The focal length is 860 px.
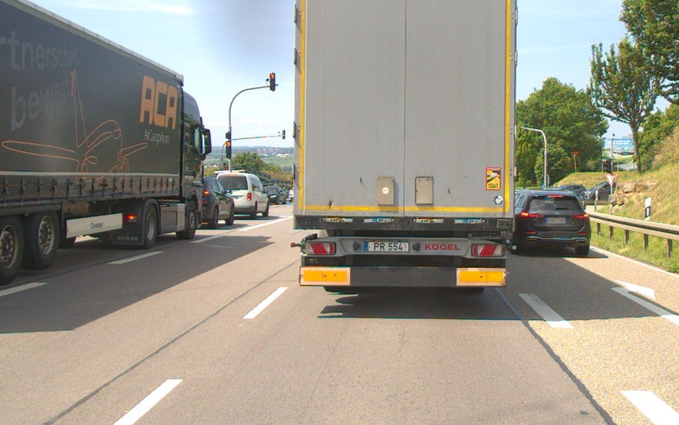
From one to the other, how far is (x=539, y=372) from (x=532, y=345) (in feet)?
3.91

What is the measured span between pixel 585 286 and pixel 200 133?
536 inches

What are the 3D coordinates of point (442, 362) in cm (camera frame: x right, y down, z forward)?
(90, 124, 746)

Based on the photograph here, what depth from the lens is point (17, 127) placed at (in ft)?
41.5

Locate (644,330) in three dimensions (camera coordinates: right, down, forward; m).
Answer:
(3.29, 1.22, 9.09)

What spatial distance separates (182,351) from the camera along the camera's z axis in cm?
810

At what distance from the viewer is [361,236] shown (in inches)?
471

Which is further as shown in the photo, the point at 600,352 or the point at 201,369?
the point at 600,352

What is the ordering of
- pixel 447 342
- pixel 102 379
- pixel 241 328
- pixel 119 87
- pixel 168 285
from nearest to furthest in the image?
pixel 102 379 → pixel 447 342 → pixel 241 328 → pixel 168 285 → pixel 119 87

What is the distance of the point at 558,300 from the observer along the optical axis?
11.6m

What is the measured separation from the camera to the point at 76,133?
48.6 ft

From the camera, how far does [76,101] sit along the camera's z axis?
1488cm

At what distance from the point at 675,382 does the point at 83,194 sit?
11.4 meters

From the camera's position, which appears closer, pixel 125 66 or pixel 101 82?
pixel 101 82

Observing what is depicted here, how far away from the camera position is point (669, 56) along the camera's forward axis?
22481 mm

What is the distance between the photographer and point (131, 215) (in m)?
19.0

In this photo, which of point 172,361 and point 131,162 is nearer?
point 172,361

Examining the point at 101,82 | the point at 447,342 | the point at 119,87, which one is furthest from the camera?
the point at 119,87

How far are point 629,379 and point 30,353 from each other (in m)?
5.20

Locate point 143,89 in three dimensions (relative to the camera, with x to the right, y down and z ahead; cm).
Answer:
(-415, -250, 1860)

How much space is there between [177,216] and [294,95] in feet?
40.8

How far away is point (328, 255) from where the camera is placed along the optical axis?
9.87 meters

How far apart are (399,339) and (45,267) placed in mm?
7421
